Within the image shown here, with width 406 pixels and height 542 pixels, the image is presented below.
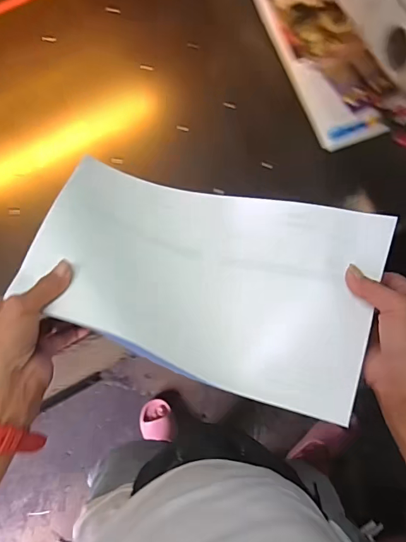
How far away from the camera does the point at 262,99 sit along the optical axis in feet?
2.22

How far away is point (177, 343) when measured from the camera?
1.372 ft

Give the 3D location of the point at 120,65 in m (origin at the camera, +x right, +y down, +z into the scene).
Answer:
(-0.144, -0.353, 0.767)

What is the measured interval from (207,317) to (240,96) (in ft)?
1.32

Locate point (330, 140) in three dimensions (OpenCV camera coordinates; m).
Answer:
(0.199, -0.200, 0.672)

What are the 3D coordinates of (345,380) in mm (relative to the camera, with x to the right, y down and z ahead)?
(138, 107, 386)

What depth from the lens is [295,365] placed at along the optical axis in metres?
0.41

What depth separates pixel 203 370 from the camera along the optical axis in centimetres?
41.2

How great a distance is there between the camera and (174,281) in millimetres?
436

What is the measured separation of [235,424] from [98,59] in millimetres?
1158

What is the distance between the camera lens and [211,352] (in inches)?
16.55

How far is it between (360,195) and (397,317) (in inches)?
14.03

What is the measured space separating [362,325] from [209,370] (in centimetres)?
15.7

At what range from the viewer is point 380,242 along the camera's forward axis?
407 mm

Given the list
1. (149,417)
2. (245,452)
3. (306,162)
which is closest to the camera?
(245,452)

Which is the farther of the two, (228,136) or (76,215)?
(228,136)

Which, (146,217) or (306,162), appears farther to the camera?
(306,162)

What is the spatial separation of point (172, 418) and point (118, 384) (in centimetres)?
22.4

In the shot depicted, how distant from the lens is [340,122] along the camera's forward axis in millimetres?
681

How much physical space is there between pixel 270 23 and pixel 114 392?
1155 mm

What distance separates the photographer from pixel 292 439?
139.6 cm

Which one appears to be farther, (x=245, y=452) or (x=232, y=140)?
(x=232, y=140)

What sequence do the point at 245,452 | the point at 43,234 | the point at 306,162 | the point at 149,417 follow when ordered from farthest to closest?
the point at 149,417, the point at 306,162, the point at 245,452, the point at 43,234
